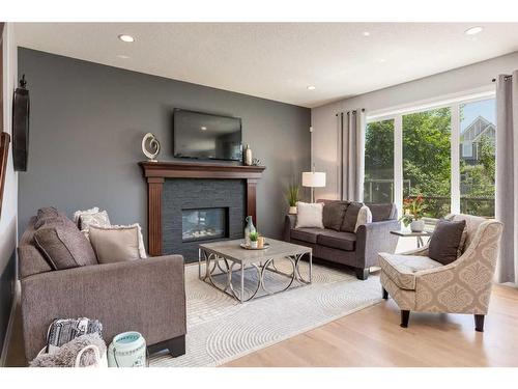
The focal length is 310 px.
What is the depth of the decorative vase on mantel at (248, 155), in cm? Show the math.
Edges: (247, 144), (247, 165)
Physical size ~ 34.2 cm
Size in pixels = 165 - 144 = 21 px
Depth = focal length * physical size / size in pixels = 310 * 34.2 / 21 = 504.9 cm
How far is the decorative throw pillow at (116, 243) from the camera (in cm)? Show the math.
Edges: (90, 243), (143, 243)
Physical size ~ 34.6 cm
Size in pixels = 143 - 90 = 53 px
Depth = focal length * physical size / size in pixels = 310 * 34.6 / 53 = 202.4 cm
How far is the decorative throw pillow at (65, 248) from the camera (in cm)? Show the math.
Edges: (34, 244), (90, 244)
Physical size ~ 31.0 cm
Size in pixels = 90 - 34 = 56 px
Depth = focal length * physical size / size in pixels = 310 * 31.0 / 56 = 171.6 cm
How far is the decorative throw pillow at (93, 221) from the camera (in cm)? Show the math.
Edges: (78, 223), (108, 217)
Physical size ~ 30.1 cm
Size in pixels = sqrt((108 - 78)**2 + (223 - 217)**2) = 31 px
Depth = focal length * physical size / size in pixels = 310 * 30.1 / 31 = 301.0 cm
